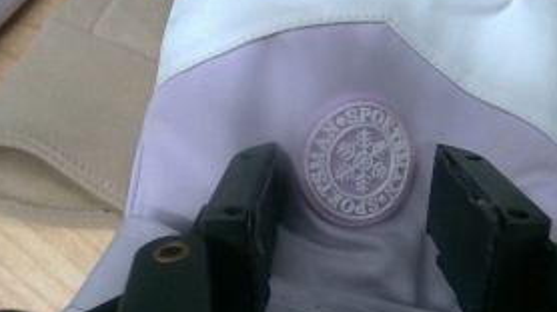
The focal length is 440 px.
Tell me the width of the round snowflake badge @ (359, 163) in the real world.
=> 23 mm.
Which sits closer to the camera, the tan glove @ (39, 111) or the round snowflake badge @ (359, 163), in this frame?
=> The round snowflake badge.
